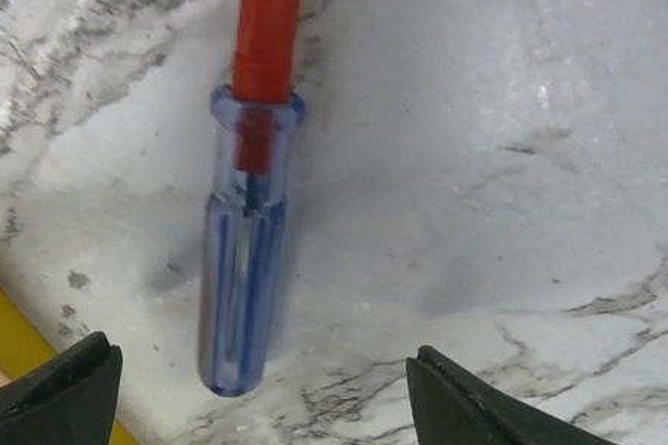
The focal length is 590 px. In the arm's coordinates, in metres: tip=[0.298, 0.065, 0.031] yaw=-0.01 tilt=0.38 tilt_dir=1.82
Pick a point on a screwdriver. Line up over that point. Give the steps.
Screwdriver: at (258, 111)
Where the gripper would land: (265, 343)
Gap right in the image ≈ 0.001 m
Gap up in the image ≈ 0.061 m
Image right, in the arm's axes = (cos(yaw), sin(yaw)) = (cos(-0.01), sin(-0.01)) = (1.000, -0.010)
Image up, in the arm's axes = (-sin(yaw), cos(yaw)) = (0.010, 1.000)
Move = gap right × image right + gap up × image up = 0.001 × (1.000, -0.010) + 0.061 × (0.010, 1.000) = (0.002, 0.061) m
Target = tip + move = (0.298, 0.065) + (0.002, 0.061) = (0.300, 0.126) m
Distance to move = √(0.002² + 0.061²) = 0.061 m
Lined up before the move (within 0.02 m)? 0.061 ≥ 0.02, so no
